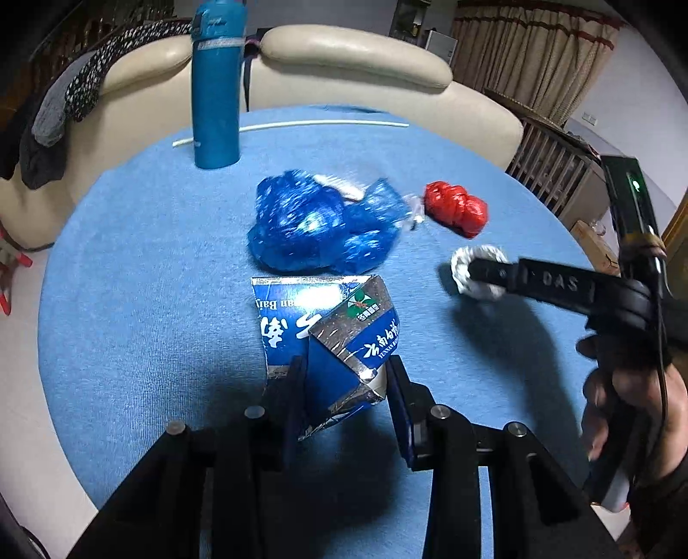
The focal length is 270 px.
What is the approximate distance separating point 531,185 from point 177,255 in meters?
2.30

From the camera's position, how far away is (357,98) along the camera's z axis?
0.56 meters

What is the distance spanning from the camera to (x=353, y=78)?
0.51m

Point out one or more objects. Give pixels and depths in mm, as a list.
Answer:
- thin white rod (301, 123): 434 mm
- tall teal bottle (215, 86): 198 mm
- round blue table (129, 267): 167 mm
- crumpled blue plastic bag (318, 228): 157 mm
- wad (467, 262): 199 mm

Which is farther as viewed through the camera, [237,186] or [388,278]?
[237,186]

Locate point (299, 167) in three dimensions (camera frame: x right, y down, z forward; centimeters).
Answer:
(-5.6, -16.3, 30.8)

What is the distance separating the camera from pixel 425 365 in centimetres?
16.6

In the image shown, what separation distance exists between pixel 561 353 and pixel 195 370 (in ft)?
1.03

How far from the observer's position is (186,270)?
0.18 metres

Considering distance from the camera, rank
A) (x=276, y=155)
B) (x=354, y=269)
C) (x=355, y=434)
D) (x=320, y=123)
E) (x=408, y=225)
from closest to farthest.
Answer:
(x=355, y=434), (x=354, y=269), (x=408, y=225), (x=276, y=155), (x=320, y=123)

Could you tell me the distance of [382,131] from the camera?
494 mm

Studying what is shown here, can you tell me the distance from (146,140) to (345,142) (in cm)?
61.1

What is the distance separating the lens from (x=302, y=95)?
535 mm

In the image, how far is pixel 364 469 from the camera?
11.8 cm

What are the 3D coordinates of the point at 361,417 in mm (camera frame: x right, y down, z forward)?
(11, 70, 138)

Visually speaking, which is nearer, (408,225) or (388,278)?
(388,278)

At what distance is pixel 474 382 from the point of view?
0.16m

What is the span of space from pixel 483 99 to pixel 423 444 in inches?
37.04
